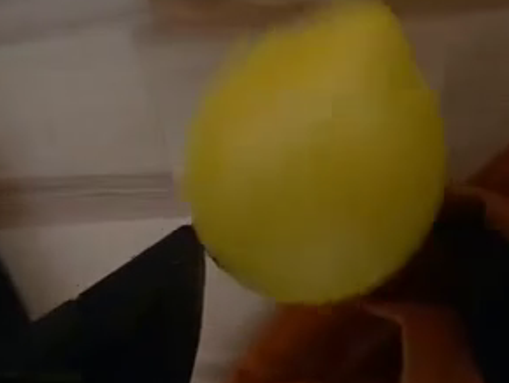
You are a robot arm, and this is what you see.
- Jaw opening for the yellow produce @ (x=316, y=153)?
[A] 9.5 cm
[B] 4.6 cm
- B
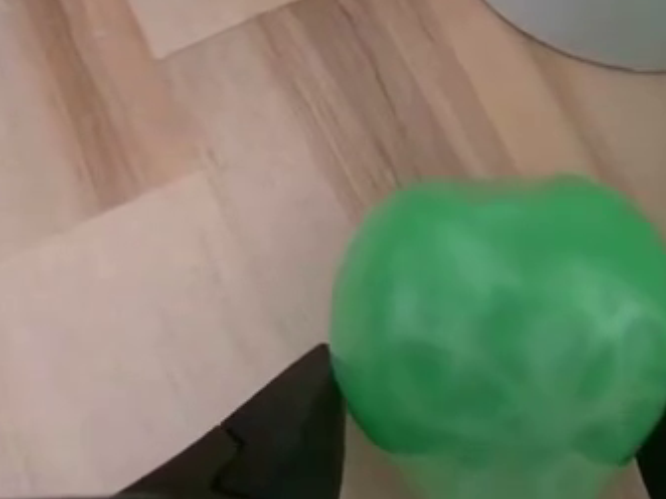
- Jaw opening for the green toy fruit @ (x=509, y=329)?
[A] 4.6 cm
[B] 8.8 cm
[C] 2.4 cm
- A
